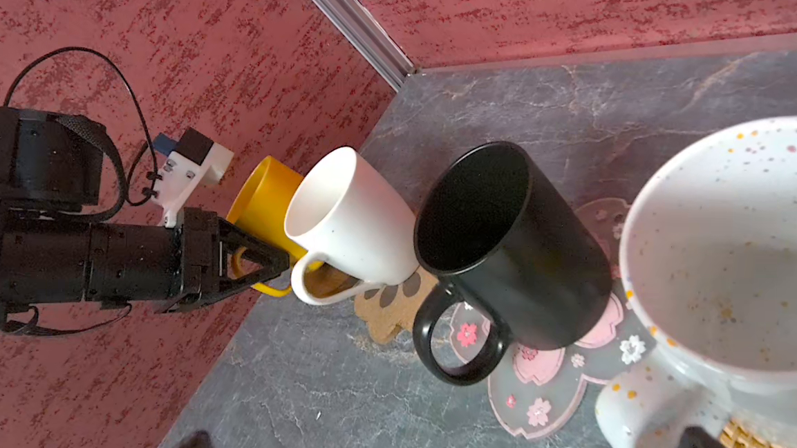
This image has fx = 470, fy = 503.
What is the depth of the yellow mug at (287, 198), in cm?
41.4
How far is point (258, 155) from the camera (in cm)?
63.0
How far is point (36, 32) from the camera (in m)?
0.484
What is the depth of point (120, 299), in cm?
35.5
